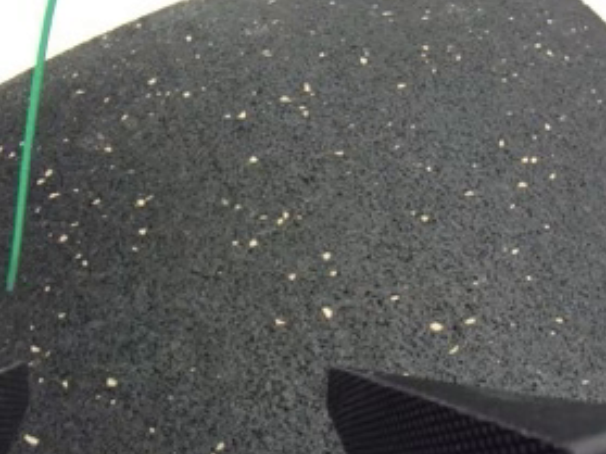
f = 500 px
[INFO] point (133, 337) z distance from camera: 25.9cm
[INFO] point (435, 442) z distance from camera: 7.0cm
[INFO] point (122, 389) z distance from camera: 24.4cm
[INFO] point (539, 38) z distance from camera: 35.6cm
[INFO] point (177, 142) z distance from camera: 32.5cm
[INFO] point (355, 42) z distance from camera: 36.1cm
